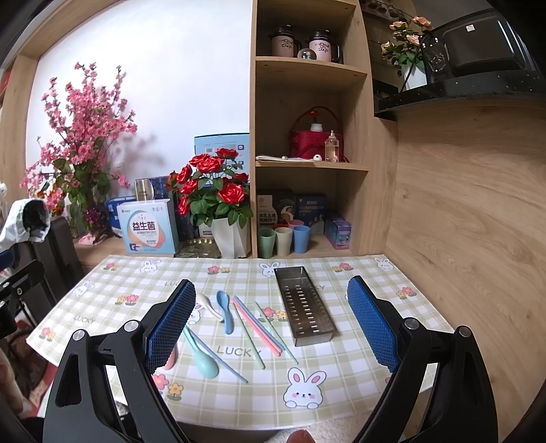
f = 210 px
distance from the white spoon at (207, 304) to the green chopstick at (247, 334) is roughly 14.8 cm
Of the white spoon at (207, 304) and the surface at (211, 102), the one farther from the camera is the surface at (211, 102).
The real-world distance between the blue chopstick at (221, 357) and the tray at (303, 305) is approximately 26.3 cm.
